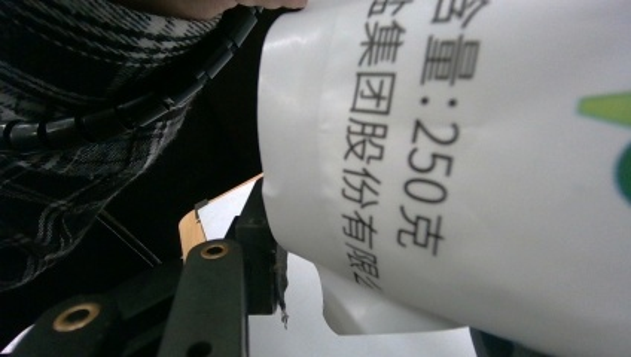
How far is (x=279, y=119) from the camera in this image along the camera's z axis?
7.1cm

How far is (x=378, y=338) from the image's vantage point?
0.202 metres

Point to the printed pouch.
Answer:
(460, 162)

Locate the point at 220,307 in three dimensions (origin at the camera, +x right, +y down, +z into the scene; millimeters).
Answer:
(-18, 24, 61)

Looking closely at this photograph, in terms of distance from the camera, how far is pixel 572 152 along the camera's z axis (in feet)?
0.142

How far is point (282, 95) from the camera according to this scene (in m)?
0.070

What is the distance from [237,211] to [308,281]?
16.5cm

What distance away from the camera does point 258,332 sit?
24.0cm

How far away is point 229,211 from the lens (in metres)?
0.400

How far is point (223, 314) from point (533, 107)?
0.061 meters

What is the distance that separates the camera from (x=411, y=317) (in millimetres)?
71

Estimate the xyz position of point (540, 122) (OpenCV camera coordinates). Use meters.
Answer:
(0.032, -0.008, 0.045)

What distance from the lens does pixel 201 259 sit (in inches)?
2.91
